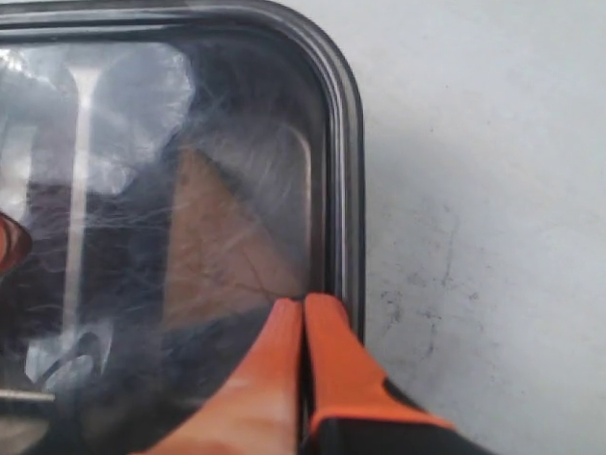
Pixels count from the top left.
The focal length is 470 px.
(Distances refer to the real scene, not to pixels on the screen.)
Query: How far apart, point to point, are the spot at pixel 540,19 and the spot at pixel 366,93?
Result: Approx. 73 mm.
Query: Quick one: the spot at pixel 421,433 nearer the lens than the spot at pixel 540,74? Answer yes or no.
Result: Yes.
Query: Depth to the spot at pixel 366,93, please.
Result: Approx. 194 mm.
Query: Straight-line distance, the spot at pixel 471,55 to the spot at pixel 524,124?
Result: Approx. 35 mm.
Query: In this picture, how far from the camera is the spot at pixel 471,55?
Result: Approx. 189 mm.
